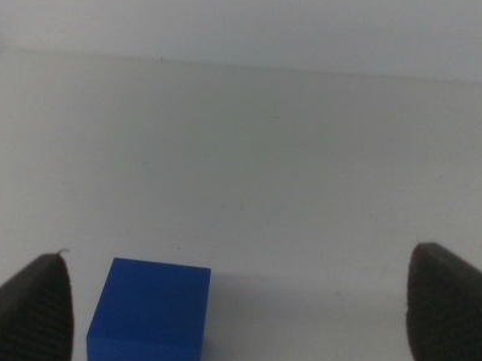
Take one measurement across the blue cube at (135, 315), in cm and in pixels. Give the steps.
Actual size ~ 5.0 cm
Opposite edges: (96, 311), (204, 323)
Size in pixels = sqrt((204 - 96)**2 + (323 - 311)**2) = 109 px
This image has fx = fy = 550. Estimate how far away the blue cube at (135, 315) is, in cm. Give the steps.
Depth = focal length * actual size / size in pixels = 550 * 5.0 / 109 = 25.2 cm
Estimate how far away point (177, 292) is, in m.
0.268
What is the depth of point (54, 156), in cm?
44.6
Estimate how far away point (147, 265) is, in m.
0.279
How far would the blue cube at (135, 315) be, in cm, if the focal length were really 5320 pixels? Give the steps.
Depth = focal length * actual size / size in pixels = 5320 * 5.0 / 109 = 244.0 cm
